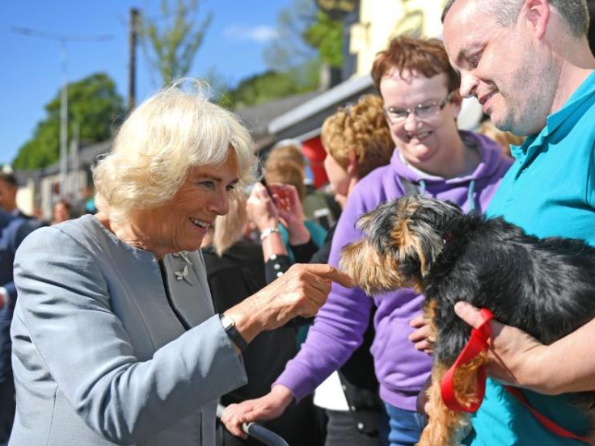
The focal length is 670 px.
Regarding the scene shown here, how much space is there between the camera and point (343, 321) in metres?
2.95

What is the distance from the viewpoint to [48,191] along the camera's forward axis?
78.9 meters

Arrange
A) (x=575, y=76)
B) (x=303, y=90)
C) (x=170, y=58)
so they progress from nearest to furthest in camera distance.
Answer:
(x=575, y=76)
(x=170, y=58)
(x=303, y=90)

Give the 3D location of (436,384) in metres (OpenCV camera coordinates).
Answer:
(0.40, 0.47, 1.91)

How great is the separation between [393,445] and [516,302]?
5.06 feet

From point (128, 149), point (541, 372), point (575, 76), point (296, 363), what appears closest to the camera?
point (541, 372)

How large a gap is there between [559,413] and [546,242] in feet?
1.39

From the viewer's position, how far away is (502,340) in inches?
62.2

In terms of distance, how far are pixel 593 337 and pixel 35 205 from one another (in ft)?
269

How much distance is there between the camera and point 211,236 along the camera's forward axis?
452 centimetres

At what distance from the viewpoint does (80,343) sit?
181 cm

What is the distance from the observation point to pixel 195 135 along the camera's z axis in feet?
7.16

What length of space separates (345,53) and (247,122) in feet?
50.9

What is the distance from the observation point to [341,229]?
298 centimetres

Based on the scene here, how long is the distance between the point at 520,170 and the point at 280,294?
2.54 ft

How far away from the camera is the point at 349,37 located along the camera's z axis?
16769 mm

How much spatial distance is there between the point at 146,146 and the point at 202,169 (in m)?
0.19

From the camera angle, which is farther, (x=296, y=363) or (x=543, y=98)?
(x=296, y=363)

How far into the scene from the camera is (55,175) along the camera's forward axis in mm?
78018

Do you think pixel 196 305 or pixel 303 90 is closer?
pixel 196 305

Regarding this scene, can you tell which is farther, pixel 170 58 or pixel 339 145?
pixel 170 58

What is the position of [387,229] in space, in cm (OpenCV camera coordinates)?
(30, 2, 221)

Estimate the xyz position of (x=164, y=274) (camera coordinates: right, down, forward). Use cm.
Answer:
(-46, 18, 233)
